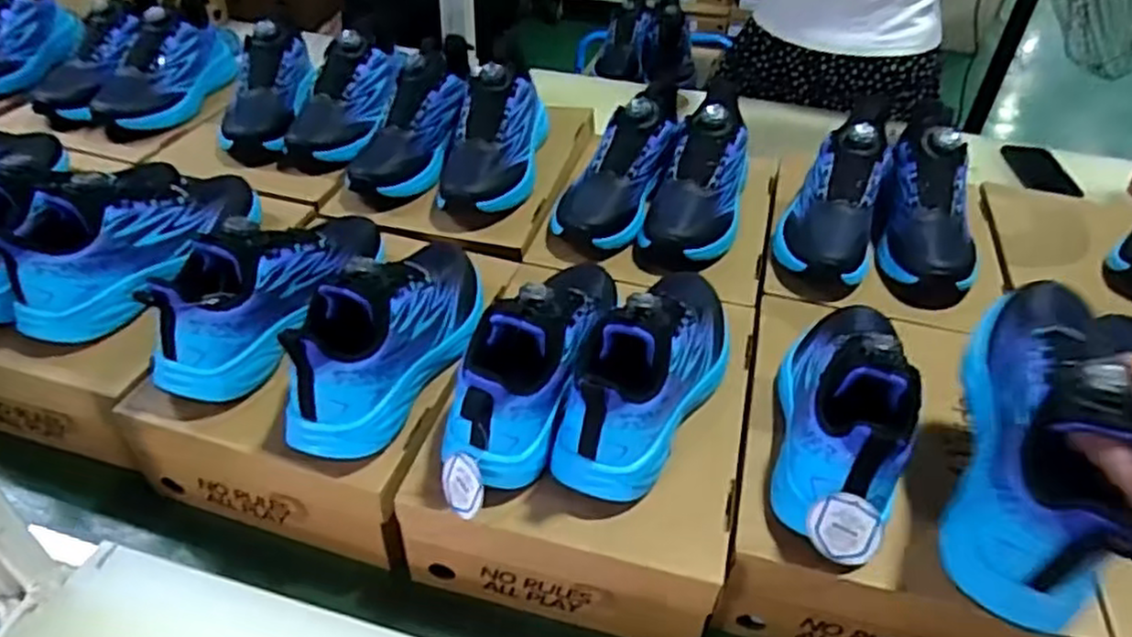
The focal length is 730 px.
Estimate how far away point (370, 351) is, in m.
0.585
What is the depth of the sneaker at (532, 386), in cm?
61.1
